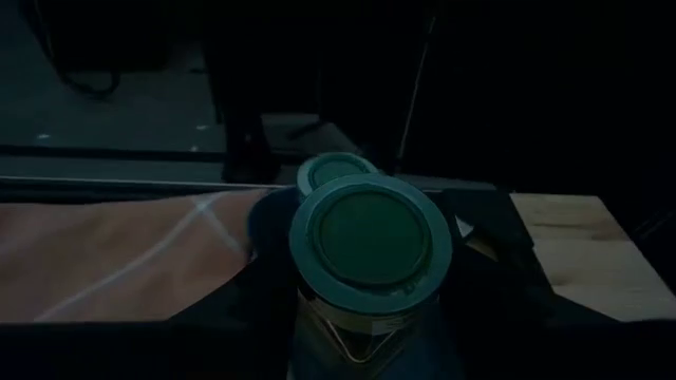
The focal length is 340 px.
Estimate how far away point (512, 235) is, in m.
0.28
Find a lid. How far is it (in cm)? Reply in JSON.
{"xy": [370, 239], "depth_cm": 9.2}
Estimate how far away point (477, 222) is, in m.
0.29
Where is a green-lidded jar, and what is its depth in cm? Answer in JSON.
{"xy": [327, 167], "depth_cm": 19.3}
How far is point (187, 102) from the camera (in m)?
1.97
